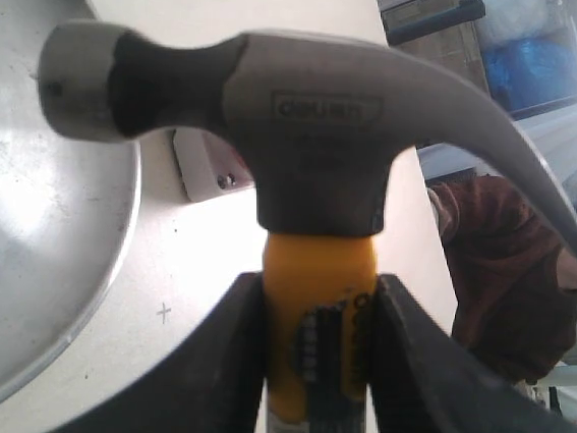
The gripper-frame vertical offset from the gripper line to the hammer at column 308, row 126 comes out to 50 millimetres up.
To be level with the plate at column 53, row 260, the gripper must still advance 69 millimetres.
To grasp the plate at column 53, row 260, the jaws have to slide left.
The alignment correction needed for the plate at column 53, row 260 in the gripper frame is 102 millimetres left and 26 millimetres down.
